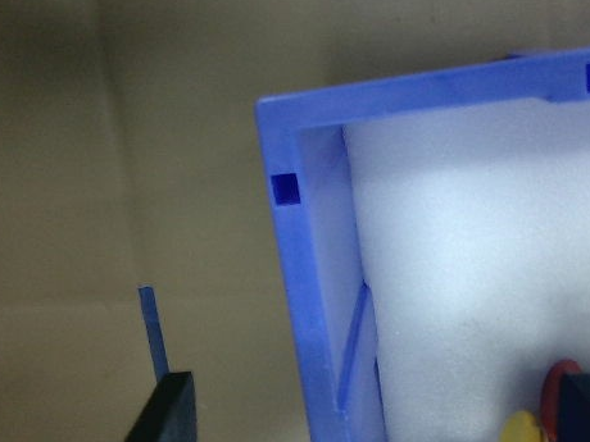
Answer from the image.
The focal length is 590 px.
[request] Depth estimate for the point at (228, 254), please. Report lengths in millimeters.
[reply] Around 328 mm.
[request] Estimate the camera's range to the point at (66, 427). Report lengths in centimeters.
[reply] Around 38.0 cm.
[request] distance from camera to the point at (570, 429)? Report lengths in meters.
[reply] Around 0.133 m.
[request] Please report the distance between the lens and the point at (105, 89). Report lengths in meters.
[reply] Around 0.320 m.
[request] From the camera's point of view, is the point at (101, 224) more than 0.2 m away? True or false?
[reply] True.
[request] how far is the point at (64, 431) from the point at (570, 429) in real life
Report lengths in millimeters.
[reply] Around 332 mm.
